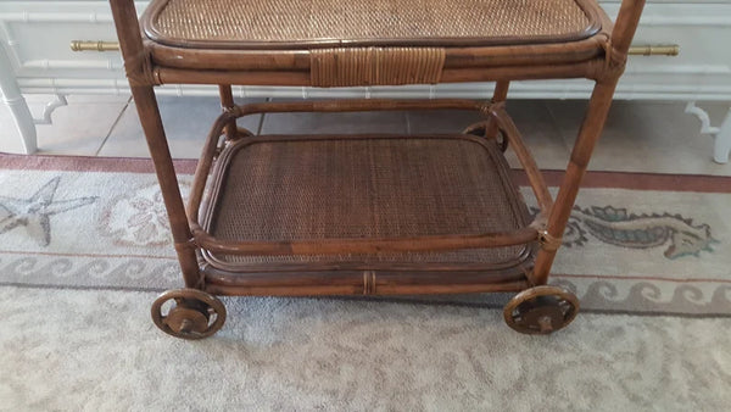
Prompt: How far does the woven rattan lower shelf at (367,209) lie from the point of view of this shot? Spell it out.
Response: one hundred twenty-eight centimetres

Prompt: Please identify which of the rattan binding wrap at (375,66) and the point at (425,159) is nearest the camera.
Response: the rattan binding wrap at (375,66)

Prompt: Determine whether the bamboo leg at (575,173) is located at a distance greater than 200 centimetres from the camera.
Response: no

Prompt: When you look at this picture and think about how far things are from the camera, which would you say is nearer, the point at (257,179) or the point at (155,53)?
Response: the point at (155,53)

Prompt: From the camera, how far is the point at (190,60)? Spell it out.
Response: ninety-five centimetres

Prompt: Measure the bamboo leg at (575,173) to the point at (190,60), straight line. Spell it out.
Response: fifty-two centimetres

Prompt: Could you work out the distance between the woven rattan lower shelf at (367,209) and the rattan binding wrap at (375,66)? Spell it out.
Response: thirty-seven centimetres

